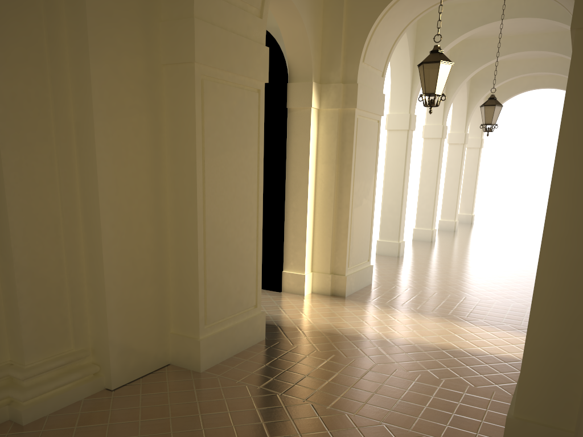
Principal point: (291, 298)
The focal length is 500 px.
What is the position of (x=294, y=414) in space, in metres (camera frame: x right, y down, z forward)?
(0.03, 1.23, 5.26)

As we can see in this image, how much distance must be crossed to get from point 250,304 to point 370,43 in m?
5.44

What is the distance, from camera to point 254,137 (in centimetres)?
653

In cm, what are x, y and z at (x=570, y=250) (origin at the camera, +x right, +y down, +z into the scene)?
(223, -38, 399)

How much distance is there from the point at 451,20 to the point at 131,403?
12497mm

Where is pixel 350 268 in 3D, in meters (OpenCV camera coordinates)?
(1.22, -0.61, 10.24)

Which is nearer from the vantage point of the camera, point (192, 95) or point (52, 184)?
point (52, 184)

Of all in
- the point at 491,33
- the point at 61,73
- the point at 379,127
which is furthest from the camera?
the point at 491,33

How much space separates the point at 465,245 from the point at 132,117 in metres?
14.3

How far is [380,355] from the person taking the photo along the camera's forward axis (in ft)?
22.8

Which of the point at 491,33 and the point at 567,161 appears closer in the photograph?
the point at 567,161

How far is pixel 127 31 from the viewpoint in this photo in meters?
5.08

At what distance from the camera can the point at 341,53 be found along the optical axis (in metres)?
8.99

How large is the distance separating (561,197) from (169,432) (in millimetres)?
4022

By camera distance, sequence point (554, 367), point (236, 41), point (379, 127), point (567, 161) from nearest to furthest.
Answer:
point (567, 161) → point (554, 367) → point (236, 41) → point (379, 127)

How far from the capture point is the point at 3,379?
505 cm

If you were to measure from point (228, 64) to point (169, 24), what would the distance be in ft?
2.48

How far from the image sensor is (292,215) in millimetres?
9819

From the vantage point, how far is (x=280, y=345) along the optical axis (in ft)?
23.7

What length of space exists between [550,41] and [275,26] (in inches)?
395

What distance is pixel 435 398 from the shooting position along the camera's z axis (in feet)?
18.8

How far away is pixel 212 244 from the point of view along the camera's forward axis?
6.10m

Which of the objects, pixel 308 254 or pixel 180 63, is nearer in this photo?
pixel 180 63
